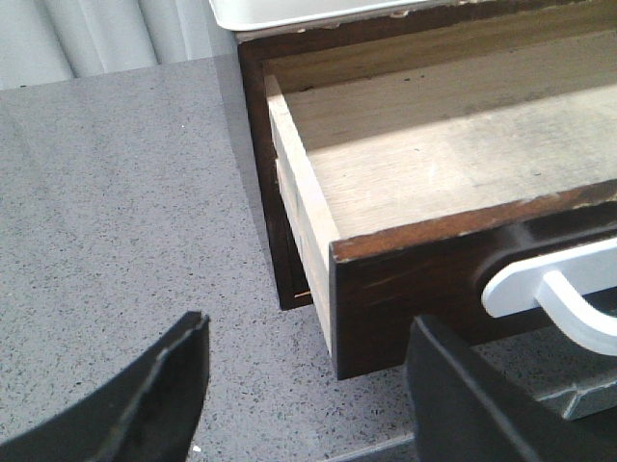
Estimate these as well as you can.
The separation between the fingertips and the drawer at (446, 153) measures 8.1 inches.
The white curved handle at (588, 326) lies ahead of the gripper tips, along the gripper axis, by 1.5 inches.
The side offset from the fingertips to the white curved handle at (588, 326) works out to 3.7 inches to the right.
